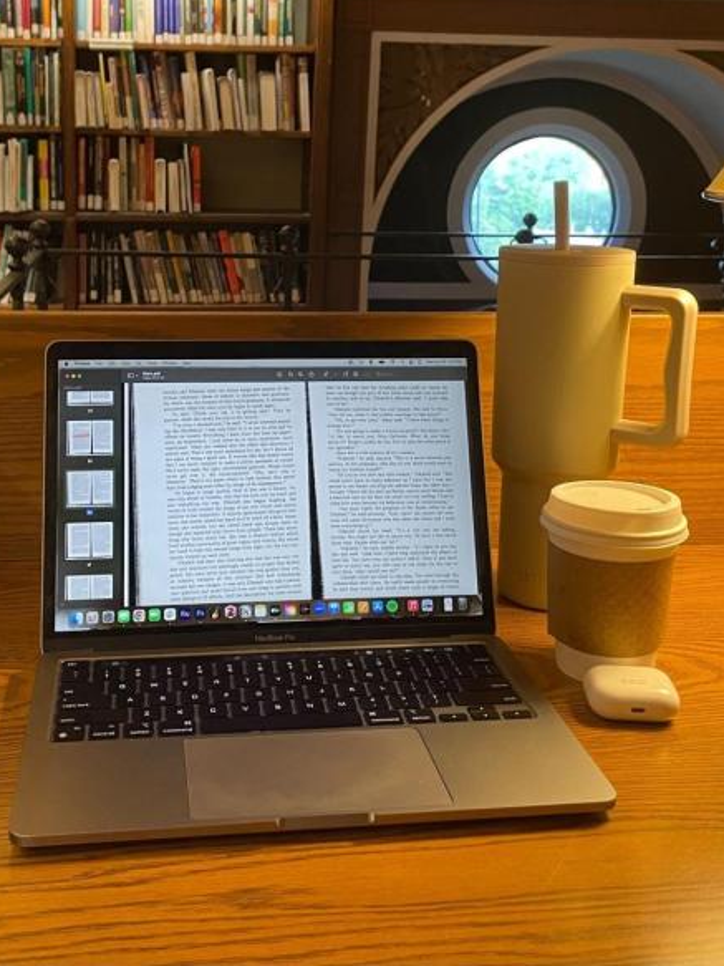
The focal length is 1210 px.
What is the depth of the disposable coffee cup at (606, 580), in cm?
101.2
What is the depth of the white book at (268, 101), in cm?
446.1
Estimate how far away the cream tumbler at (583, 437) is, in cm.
113.0
